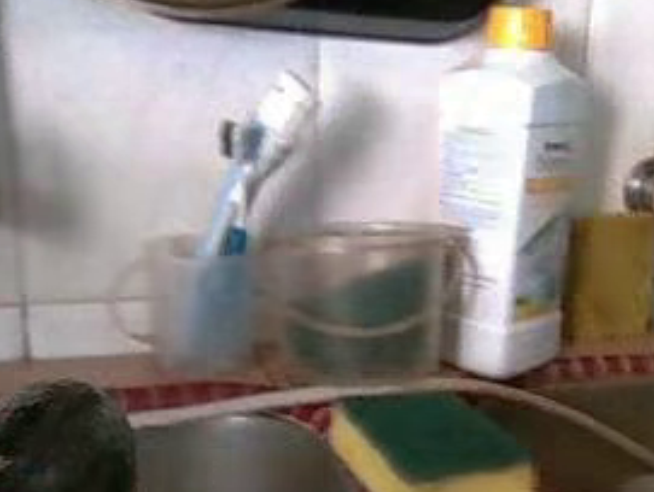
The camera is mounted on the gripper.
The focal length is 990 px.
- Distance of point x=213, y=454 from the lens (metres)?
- It's about 0.571 m away.
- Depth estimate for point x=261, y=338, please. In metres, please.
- Point x=261, y=338 sits about 0.597 m away.
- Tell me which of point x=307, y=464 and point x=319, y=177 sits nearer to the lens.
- Point x=307, y=464, by the look of it.
